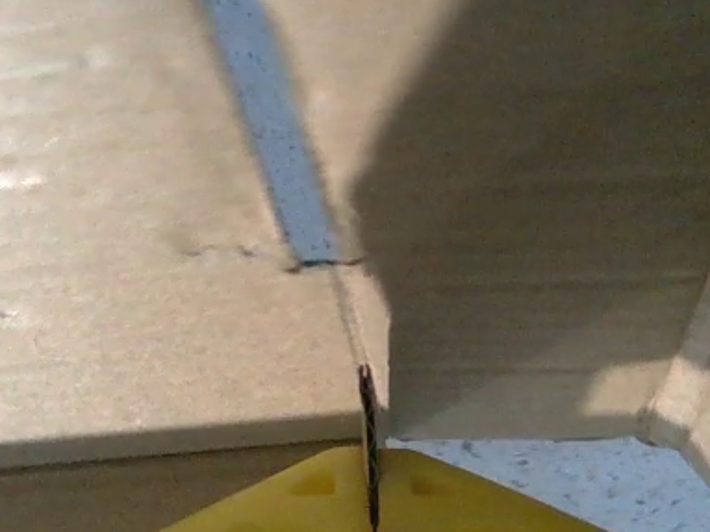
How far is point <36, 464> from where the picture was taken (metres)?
approximately 0.128 m
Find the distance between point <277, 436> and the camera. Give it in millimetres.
approximately 122 mm
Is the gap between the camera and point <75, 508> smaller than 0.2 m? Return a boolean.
true
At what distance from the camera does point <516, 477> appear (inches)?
approximately 10.0 in
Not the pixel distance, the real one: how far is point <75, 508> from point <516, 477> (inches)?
approximately 6.7 in
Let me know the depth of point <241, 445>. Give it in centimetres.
approximately 12.3 cm
